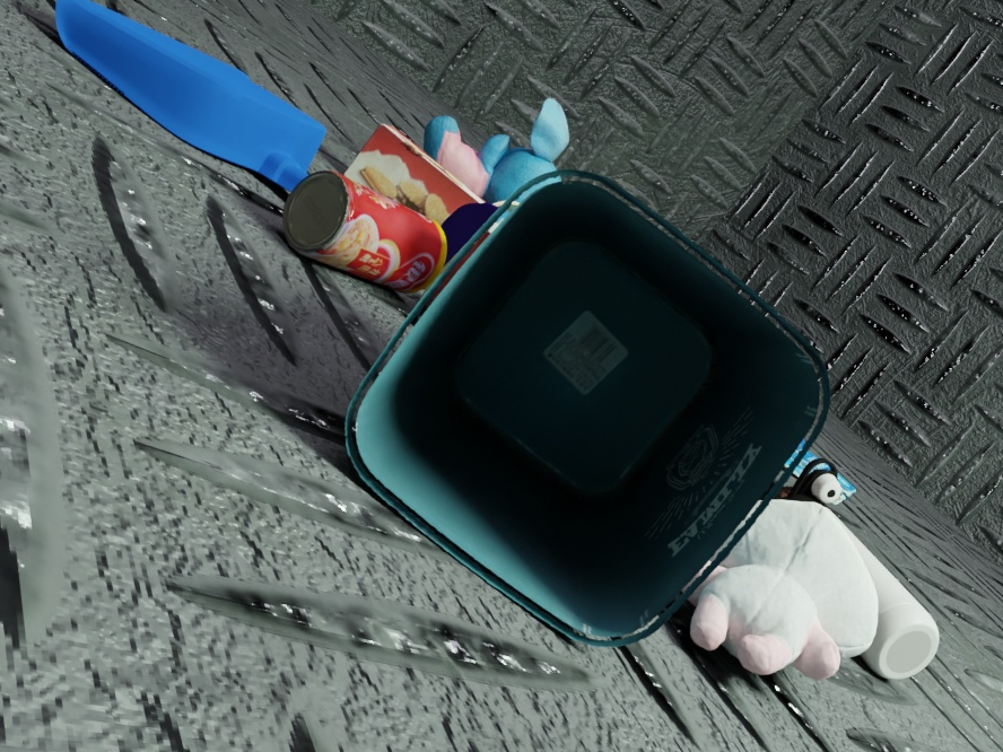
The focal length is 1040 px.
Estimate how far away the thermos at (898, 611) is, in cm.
97.0
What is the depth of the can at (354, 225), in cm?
81.0
